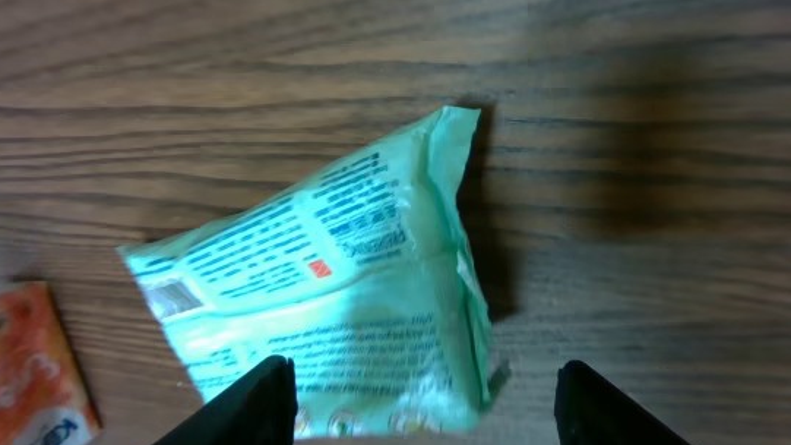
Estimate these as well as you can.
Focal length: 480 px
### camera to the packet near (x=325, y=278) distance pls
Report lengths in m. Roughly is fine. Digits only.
0.12

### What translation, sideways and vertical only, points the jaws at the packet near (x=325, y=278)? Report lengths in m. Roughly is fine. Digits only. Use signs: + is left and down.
[0.03, 0.00]

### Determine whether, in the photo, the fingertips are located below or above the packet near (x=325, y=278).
below

